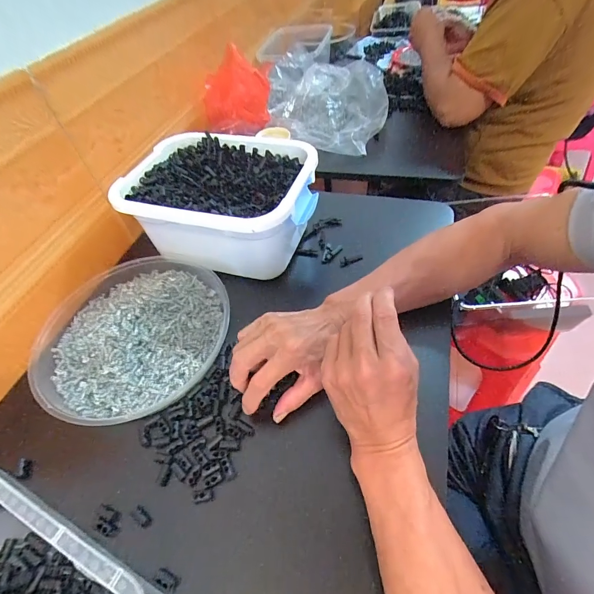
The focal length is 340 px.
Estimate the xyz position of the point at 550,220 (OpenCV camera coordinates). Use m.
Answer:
(0.250, -0.076, 0.338)

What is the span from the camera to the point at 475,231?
0.385 meters

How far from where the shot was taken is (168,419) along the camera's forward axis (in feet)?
1.213

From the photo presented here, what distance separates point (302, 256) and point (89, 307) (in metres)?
0.310

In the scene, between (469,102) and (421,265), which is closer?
(421,265)

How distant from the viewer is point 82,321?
0.447m

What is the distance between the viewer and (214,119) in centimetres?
68.7

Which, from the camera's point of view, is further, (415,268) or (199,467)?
(415,268)

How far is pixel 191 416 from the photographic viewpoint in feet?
1.208

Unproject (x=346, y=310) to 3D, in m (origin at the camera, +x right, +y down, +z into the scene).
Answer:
(0.056, 0.016, 0.390)

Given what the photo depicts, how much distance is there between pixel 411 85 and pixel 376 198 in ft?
1.478

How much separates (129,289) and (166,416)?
0.201 m

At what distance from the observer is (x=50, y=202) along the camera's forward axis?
0.424 metres

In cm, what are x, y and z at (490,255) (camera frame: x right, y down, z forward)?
(21.2, -4.6, 37.4)

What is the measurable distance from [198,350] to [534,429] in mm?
439

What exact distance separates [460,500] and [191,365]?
1.276 feet

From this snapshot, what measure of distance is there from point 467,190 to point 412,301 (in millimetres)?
564

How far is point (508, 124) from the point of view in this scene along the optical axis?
72.7 centimetres

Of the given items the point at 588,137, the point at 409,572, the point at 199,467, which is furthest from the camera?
the point at 588,137

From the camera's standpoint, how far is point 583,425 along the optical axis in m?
0.302

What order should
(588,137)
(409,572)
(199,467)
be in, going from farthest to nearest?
(588,137) > (199,467) > (409,572)

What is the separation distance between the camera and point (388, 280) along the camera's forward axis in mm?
398
